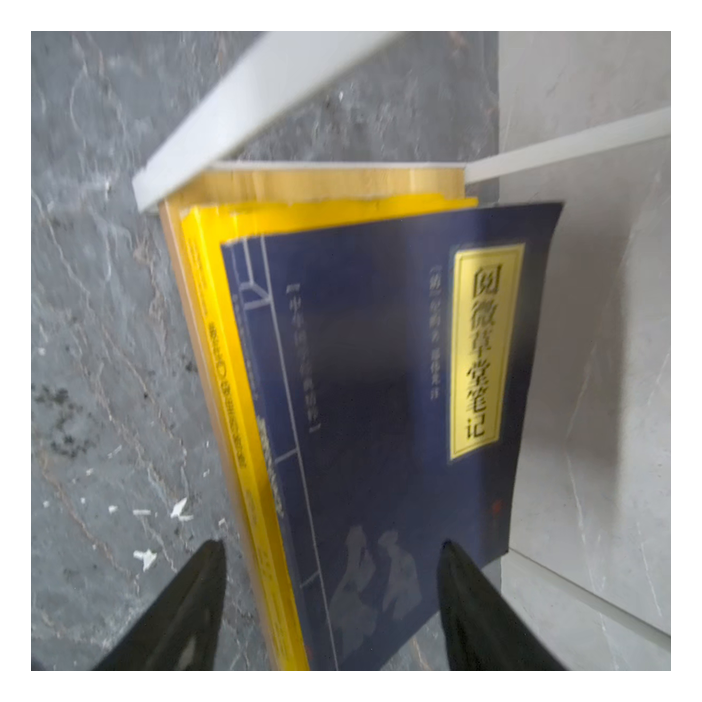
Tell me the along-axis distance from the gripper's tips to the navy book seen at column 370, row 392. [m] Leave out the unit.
0.050
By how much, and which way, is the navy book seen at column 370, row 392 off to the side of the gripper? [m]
right 0.016
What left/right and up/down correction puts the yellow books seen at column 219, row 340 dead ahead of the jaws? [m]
left 0.041, up 0.029
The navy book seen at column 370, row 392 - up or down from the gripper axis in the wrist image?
up
